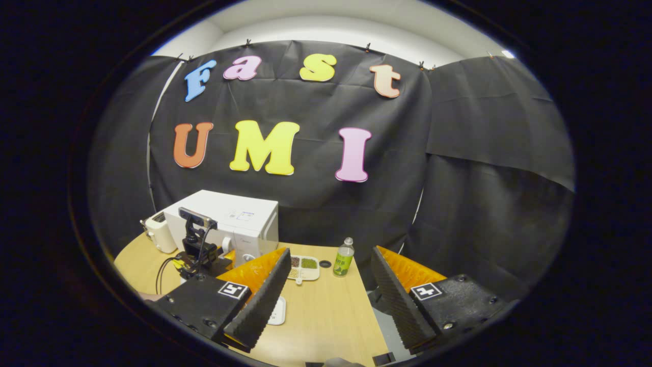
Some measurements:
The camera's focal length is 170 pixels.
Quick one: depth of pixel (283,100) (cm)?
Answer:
72.3 centimetres
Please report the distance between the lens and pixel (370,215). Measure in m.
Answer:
0.884 metres
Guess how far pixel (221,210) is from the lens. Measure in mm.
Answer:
520 millimetres
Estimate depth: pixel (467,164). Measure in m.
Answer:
0.553 metres
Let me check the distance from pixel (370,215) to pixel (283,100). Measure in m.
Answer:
0.861 metres
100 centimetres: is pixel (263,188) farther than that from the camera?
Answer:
No
